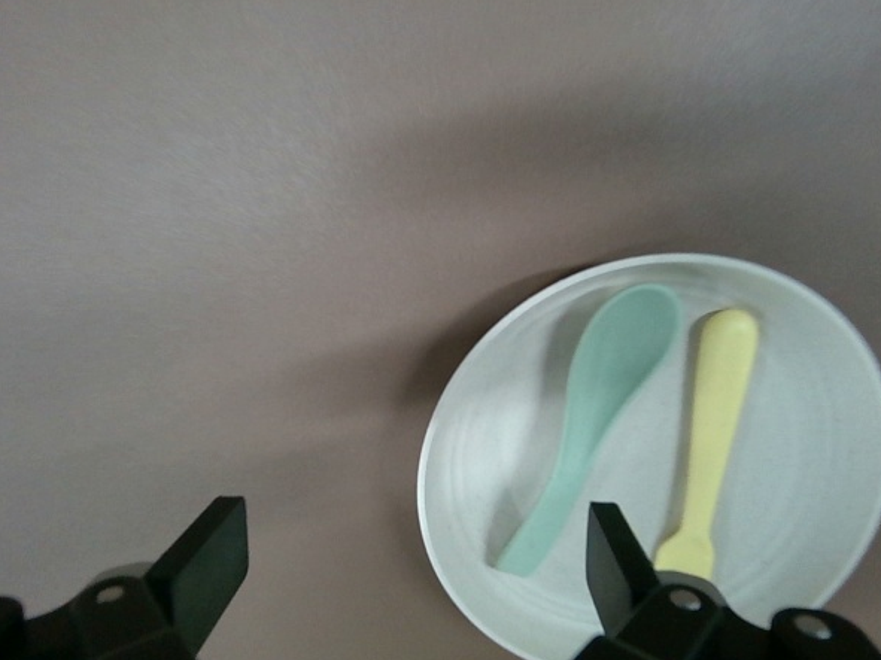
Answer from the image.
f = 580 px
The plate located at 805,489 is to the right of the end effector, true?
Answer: yes
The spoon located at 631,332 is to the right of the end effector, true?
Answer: yes
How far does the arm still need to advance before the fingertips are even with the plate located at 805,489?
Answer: about 0.100 meters
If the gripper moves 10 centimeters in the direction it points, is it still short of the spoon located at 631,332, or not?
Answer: no
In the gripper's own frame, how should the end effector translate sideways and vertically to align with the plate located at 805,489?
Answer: right by 0.173 meters; down by 0.027 meters
